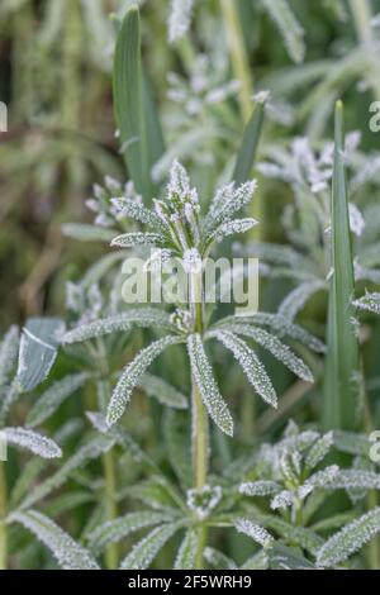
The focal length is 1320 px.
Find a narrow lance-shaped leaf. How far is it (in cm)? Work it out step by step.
Position in the image: (341, 306)
Opposite edges: (338, 101), (341, 428)
Size in pixels = √((341 - 338)² + (428 - 101)²) = 327 px
Physical size ≈ 9.3 cm
Distance = focal length × physical size / size in pixels = 1320 × 9.3 / 327 = 37.5 cm
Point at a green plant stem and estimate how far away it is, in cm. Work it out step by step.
Position in the image: (199, 413)
Opposite edges: (196, 274), (202, 567)
Size in pixels = √((202 - 196)² + (567 - 274)²) = 293 px
Physical size ≈ 8.1 cm
Distance = focal length × physical size / size in pixels = 1320 × 8.1 / 293 = 36.5 cm
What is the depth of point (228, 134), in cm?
47.6
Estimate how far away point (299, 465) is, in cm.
35.9
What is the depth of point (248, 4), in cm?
49.0
